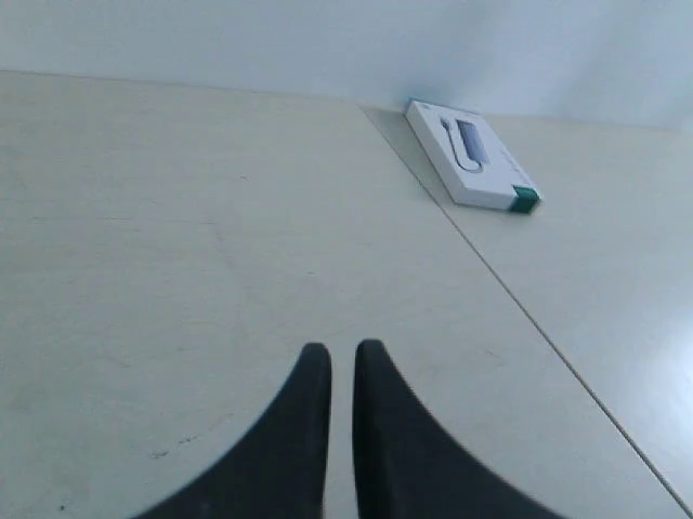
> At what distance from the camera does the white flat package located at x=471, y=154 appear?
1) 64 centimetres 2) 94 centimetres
1) 64 centimetres
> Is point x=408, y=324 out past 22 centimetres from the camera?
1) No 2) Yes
2) Yes
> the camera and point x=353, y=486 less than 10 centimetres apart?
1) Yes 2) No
2) No
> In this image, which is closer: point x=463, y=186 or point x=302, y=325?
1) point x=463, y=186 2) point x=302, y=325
2) point x=302, y=325
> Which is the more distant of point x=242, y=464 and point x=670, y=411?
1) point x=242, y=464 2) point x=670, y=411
2) point x=670, y=411
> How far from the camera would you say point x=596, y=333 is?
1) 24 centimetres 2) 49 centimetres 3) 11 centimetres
2) 49 centimetres
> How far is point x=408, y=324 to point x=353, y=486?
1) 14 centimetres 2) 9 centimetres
1) 14 centimetres
